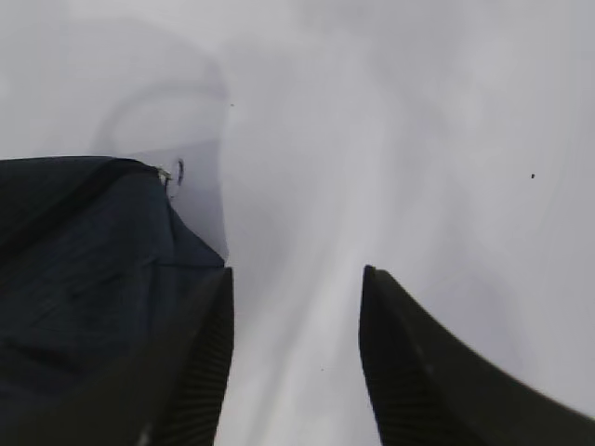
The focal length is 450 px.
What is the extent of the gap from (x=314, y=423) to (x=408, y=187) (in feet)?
0.63

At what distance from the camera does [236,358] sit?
34.6 cm

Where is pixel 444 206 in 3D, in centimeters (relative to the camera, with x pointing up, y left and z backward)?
(-0.1, -11.3, -35.7)

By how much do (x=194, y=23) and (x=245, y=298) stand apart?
225 mm

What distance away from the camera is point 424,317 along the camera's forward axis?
3.64 inches

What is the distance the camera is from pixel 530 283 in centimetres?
35.0

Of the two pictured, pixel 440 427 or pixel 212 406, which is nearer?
pixel 440 427

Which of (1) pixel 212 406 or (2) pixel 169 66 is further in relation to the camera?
(2) pixel 169 66

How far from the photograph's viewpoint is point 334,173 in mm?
359

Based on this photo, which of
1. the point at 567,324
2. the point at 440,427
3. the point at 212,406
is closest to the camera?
the point at 440,427

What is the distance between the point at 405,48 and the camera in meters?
0.37

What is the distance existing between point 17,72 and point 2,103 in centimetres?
2.8

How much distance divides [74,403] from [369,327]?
0.216 feet

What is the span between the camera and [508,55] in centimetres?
37.1

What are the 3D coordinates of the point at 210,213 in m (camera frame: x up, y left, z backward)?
(-0.006, 0.069, -0.356)

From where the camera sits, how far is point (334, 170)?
0.36 meters

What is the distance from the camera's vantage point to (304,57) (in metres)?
0.37

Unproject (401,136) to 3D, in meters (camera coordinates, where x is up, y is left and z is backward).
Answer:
(0.055, -0.081, -0.363)

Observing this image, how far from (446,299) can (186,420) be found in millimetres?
306

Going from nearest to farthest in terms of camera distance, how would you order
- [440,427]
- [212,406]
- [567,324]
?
[440,427] < [212,406] < [567,324]

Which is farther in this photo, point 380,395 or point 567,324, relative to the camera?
point 567,324

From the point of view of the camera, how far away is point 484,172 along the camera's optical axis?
0.36m
